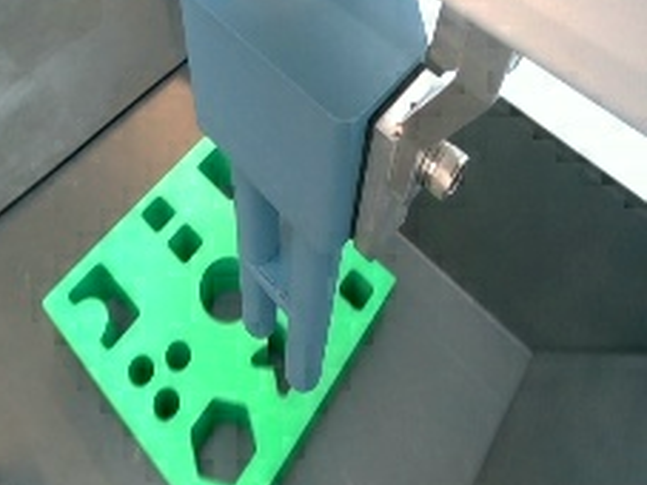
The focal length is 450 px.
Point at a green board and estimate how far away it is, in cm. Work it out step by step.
Pixel: (149, 312)
Edge pixels: (86, 256), (313, 419)
Apparent span = sqrt((313 - 86)^2 + (419 - 256)^2) = 279 px
Physical span ≈ 23.5 cm
Distance from the camera = focal length * physical span / apparent span = 450 * 23.5 / 279 = 37.9 cm
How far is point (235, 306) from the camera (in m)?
0.45
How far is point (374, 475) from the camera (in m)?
0.39
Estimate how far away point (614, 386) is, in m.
0.36
